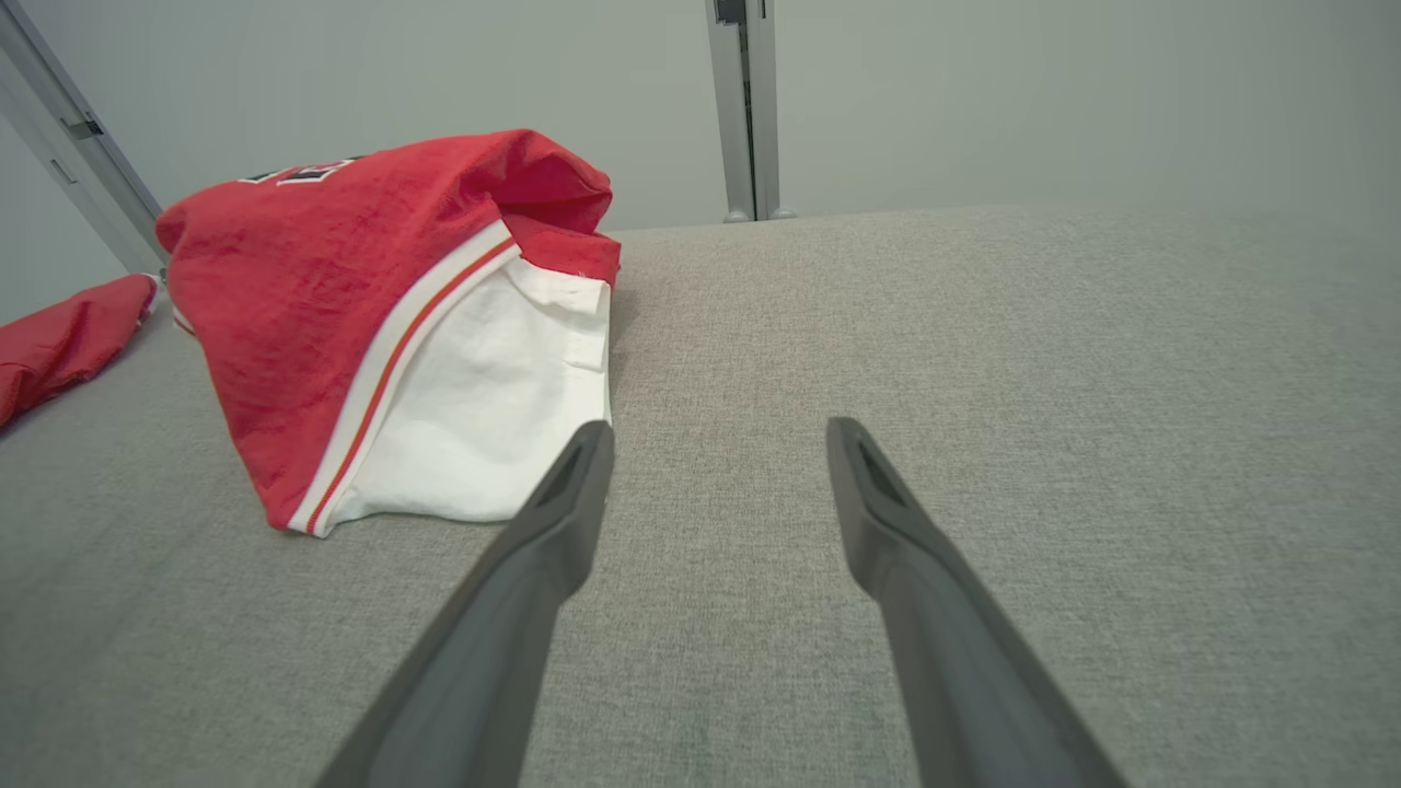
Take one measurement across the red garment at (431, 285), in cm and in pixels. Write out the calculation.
True size ≈ 19.2 cm
Edges: (214, 384), (607, 206)
Size in pixels = √((607 - 214)² + (384 - 206)²) = 431 px
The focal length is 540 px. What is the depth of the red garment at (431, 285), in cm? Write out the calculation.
Depth = focal length · true size / size in pixels = 540 · 19.2 / 431 = 24.1 cm
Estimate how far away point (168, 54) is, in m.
0.71
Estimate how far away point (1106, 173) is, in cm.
67.8
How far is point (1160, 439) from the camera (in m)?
0.20
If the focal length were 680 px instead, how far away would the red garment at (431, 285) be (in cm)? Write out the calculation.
Depth = focal length · true size / size in pixels = 680 · 19.2 / 431 = 30.3 cm
